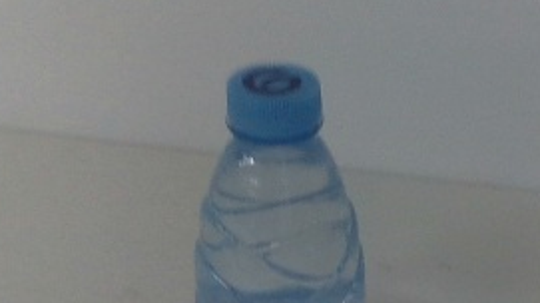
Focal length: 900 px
Comparing how far the bottle @ [279, 302] and pixel [409, 68] are from the camera, the farther is pixel [409, 68].
Pixel [409, 68] and pixel [196, 176] are 14.1cm apart.
Taking depth into account, pixel [525, 62] and the bottle @ [279, 302] are 25.9cm apart.
The distance between the camera and pixel [435, 268] comes out to 46.6cm.
The z-distance from the camera to pixel [505, 210] is 51.1cm.
Pixel [260, 56] sits 54.6cm from the camera.
Pixel [505, 210] lies at a distance from pixel [383, 30] of about 12.5cm.
In this image, the depth of pixel [383, 30] is roughly 52.1cm.
